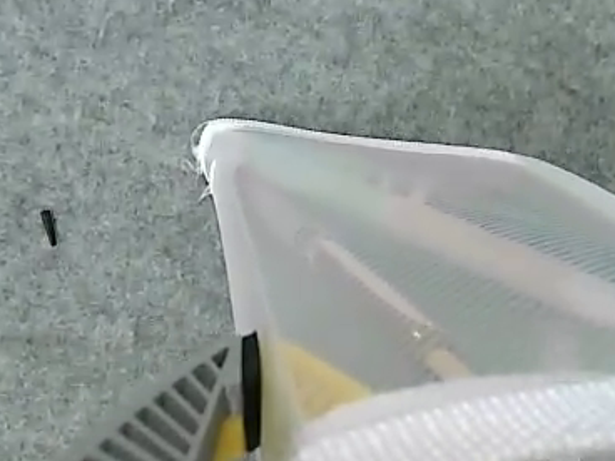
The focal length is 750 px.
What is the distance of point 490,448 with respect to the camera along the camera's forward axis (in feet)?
0.312

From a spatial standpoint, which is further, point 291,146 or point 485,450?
point 291,146

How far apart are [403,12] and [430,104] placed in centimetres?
3.9

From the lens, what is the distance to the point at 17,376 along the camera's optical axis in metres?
0.261

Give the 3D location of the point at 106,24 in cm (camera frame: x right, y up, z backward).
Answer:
(-7.4, 7.6, -28.1)

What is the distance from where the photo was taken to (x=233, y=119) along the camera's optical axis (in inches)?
11.40

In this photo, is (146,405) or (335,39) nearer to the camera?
(146,405)

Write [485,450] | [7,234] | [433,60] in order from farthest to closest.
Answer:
[433,60]
[7,234]
[485,450]

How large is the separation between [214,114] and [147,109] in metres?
0.025

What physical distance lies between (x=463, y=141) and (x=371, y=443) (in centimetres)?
23.6

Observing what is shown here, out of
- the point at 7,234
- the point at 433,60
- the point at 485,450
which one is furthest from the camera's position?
the point at 433,60

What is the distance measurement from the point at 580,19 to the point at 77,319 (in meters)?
0.247

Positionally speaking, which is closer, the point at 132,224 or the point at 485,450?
the point at 485,450

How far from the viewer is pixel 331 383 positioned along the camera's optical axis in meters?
0.114

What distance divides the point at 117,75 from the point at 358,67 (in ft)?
0.309

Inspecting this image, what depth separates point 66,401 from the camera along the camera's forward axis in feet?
0.870

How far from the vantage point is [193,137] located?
0.285m

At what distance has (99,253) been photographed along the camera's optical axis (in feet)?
0.894

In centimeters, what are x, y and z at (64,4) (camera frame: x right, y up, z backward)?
(-8.9, 8.2, -27.8)

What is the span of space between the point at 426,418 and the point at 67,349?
197 millimetres

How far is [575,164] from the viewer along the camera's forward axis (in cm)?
32.7

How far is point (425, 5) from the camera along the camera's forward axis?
0.316 m

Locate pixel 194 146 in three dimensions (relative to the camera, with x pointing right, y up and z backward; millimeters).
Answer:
(-43, 32, -285)
